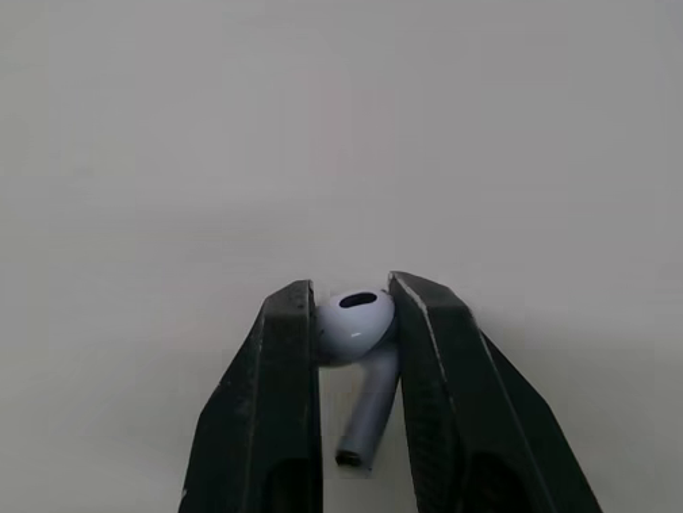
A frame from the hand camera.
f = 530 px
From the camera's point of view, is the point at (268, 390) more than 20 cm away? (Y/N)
N
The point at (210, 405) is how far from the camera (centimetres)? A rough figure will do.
It's roughly 7 cm from the lens.
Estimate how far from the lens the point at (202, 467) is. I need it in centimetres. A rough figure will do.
Estimated at 6 cm.
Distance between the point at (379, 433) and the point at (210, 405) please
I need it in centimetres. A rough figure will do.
Roughly 3 cm in a straight line.
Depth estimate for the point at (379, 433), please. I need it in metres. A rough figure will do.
It's about 0.08 m away.
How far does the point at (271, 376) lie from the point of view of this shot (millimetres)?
About 67 mm.
